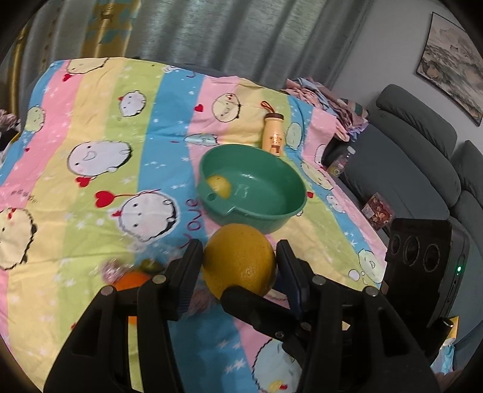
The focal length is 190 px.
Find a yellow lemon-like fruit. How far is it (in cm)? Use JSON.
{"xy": [219, 183], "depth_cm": 32.3}
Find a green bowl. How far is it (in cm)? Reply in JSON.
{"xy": [269, 193], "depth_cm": 42.7}
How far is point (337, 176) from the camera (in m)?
0.767
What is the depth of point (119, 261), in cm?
20.3
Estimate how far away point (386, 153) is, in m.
0.674
